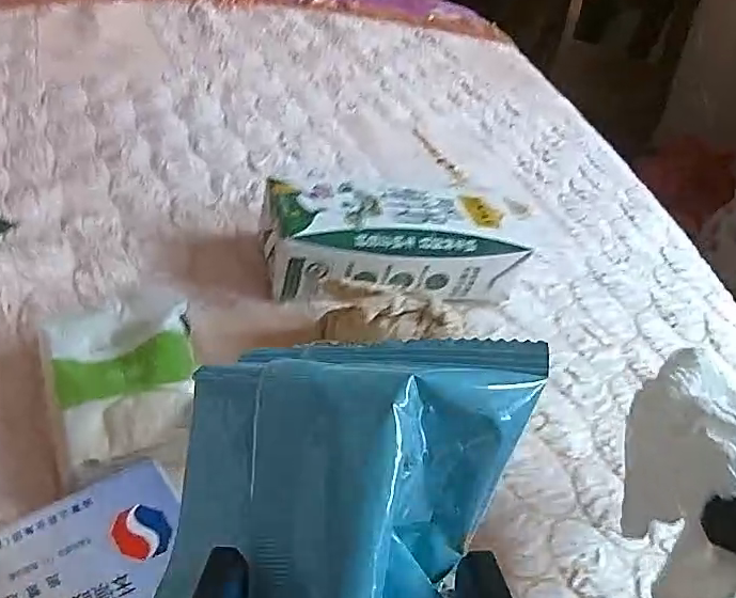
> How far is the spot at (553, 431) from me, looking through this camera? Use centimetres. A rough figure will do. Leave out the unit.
28
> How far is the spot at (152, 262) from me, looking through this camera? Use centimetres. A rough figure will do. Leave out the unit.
29
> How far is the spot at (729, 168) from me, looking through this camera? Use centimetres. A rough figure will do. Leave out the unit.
132
